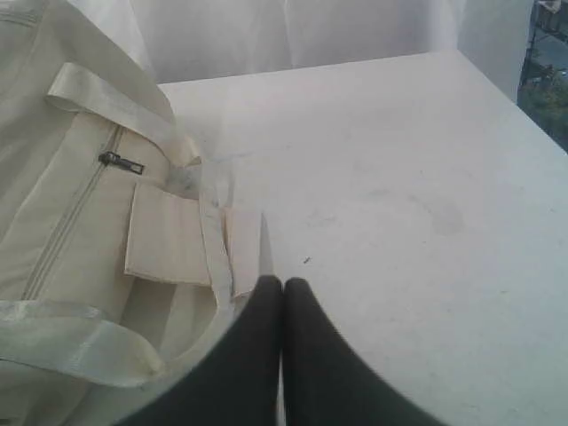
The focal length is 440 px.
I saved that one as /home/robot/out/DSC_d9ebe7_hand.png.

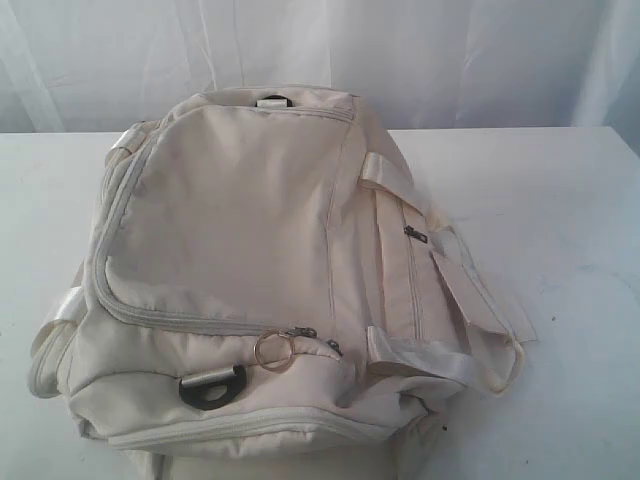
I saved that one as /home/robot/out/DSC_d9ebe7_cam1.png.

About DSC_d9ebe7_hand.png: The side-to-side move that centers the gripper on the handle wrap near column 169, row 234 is 8.6 cm to the left.
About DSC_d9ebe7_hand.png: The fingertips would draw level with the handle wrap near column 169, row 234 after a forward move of 21.2 cm.
